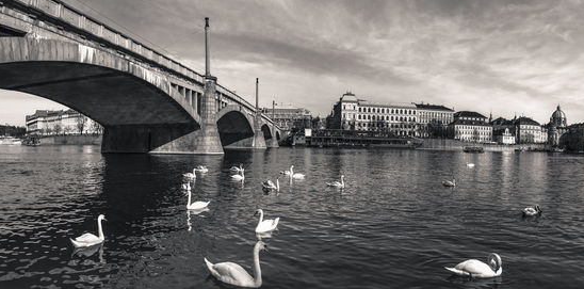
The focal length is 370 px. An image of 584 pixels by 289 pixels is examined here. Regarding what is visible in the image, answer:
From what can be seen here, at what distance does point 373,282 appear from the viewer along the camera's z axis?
912 cm

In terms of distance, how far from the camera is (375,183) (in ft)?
97.5

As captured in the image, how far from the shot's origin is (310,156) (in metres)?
76.4

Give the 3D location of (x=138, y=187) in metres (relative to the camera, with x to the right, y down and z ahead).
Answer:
(-10.59, 2.93, 25.21)

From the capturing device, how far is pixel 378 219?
1628 centimetres

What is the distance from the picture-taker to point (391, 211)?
18.1 m

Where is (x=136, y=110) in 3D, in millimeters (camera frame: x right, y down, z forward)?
(-22929, -5038, 54122)

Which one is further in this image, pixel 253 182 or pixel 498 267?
pixel 253 182

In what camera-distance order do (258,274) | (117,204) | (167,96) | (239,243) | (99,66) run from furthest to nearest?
(167,96)
(99,66)
(117,204)
(239,243)
(258,274)

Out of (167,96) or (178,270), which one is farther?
(167,96)

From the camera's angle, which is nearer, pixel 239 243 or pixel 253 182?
pixel 239 243

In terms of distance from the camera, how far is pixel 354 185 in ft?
93.9

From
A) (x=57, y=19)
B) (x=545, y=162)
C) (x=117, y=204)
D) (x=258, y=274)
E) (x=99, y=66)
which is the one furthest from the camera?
(x=545, y=162)

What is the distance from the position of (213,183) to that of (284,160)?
106 feet

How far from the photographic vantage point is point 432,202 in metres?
21.3

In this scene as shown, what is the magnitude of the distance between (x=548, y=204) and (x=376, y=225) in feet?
43.5

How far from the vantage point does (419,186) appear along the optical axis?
2903 centimetres

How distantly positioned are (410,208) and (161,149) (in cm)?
5229

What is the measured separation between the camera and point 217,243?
39.8ft

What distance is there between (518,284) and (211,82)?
59.0 meters

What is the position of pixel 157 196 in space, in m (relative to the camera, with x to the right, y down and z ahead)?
(-7.94, 3.07, 21.61)

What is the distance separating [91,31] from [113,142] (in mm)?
40627

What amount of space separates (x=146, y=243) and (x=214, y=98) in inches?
2080
